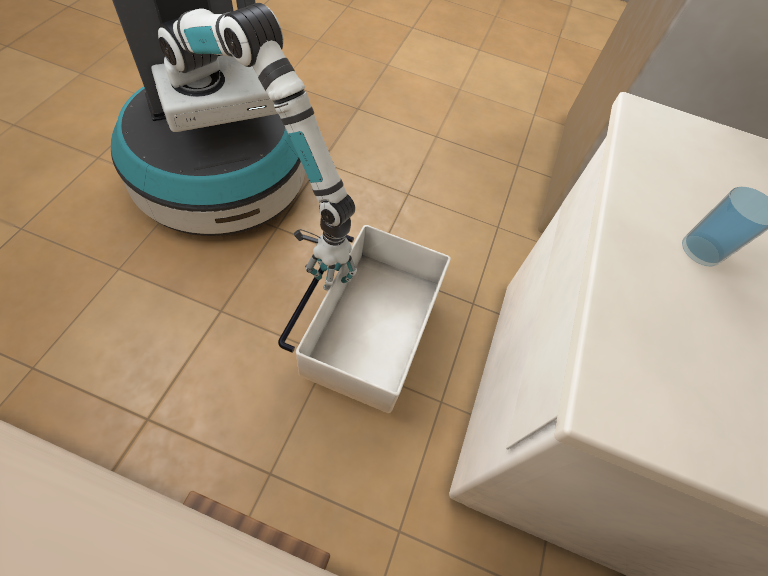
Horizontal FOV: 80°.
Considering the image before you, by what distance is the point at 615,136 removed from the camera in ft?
2.90

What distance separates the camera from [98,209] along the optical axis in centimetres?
154.8

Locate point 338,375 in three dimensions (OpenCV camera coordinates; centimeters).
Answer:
(-11.4, 22.0, 115.1)

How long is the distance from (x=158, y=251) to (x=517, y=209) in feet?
4.24

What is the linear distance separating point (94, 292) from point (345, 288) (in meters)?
0.76

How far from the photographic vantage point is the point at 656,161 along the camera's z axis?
85.8cm

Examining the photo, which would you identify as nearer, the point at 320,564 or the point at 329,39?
the point at 320,564

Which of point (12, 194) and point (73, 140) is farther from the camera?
point (73, 140)

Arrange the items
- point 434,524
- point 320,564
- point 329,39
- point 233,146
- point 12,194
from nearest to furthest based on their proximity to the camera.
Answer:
point 320,564 → point 434,524 → point 233,146 → point 12,194 → point 329,39

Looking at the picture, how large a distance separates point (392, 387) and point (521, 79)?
1.71 m

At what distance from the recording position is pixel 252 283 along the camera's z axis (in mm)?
1469

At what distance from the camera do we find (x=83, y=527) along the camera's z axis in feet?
0.14

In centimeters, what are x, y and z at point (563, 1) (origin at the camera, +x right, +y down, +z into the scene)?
(104.3, -166.4, 266.4)

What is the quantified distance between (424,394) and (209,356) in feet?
2.08

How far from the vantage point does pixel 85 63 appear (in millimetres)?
1918

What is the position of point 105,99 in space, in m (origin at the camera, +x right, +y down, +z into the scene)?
(-1.106, -0.749, 1.822)

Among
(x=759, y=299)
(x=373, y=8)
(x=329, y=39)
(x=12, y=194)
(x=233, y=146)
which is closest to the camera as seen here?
(x=759, y=299)

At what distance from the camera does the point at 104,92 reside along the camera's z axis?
1.84 meters

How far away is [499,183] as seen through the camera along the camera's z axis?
6.008 feet

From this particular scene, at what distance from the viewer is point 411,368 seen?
4.532ft

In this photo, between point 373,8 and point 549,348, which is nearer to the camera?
point 549,348

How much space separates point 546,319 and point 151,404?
1039 mm

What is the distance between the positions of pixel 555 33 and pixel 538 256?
6.060ft
